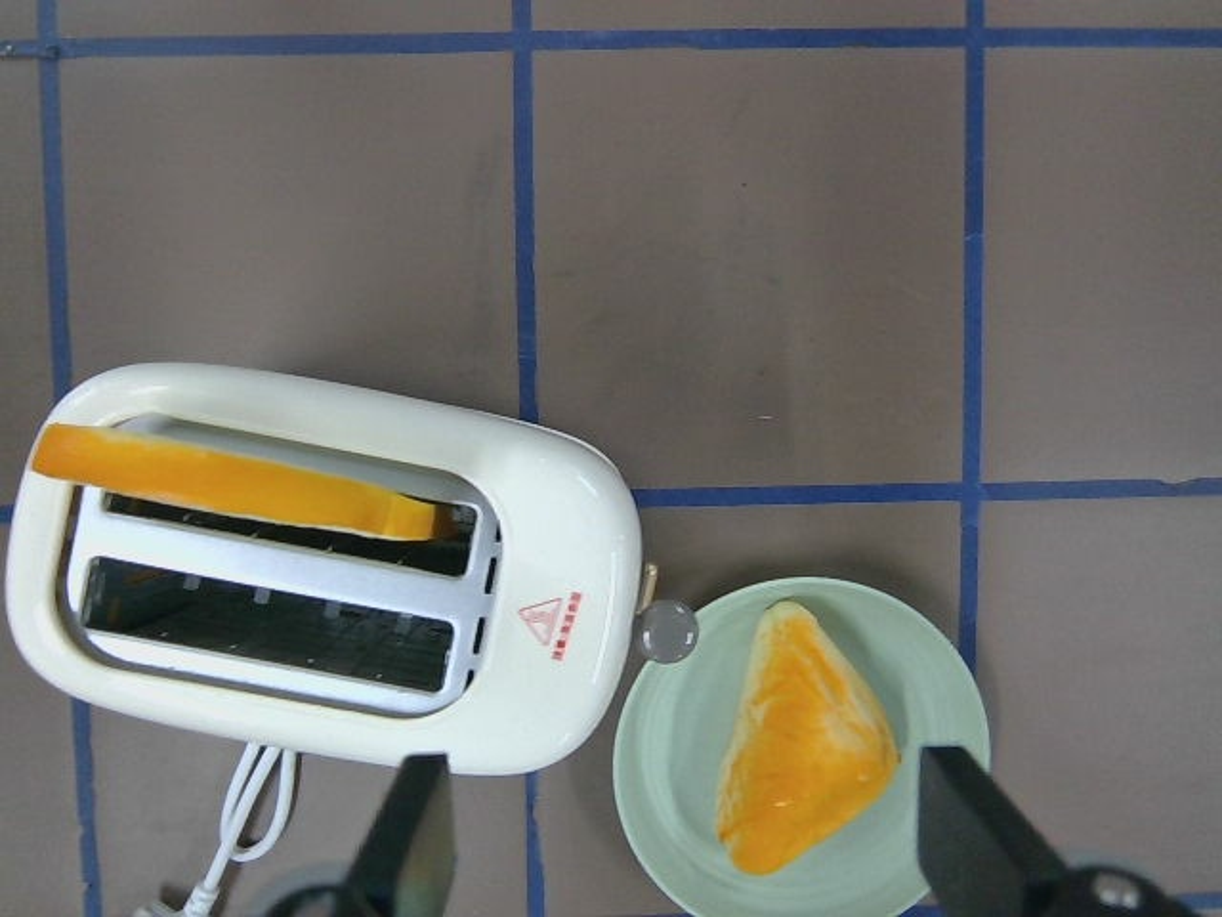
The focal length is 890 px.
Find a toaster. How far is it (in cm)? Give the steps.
Position in the image: (472, 644)
Opposite edges: (13, 510), (631, 626)
Size in the image = √((631 − 13)² + (626 − 510)²) = 629 px
Real size ≈ 22.2 cm
Distance = focal length × real size ÷ size in the image = 890 × 22.2 ÷ 629 = 31.4 cm
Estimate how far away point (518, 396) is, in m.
0.47
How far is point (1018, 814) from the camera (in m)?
0.12
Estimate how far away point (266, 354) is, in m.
0.47
